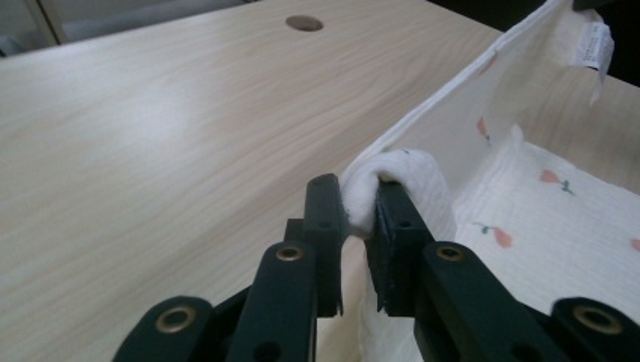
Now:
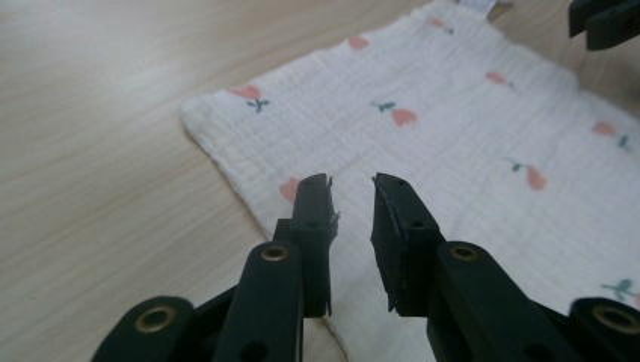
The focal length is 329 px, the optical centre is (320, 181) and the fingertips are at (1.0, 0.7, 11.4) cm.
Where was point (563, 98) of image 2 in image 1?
[513, 154]
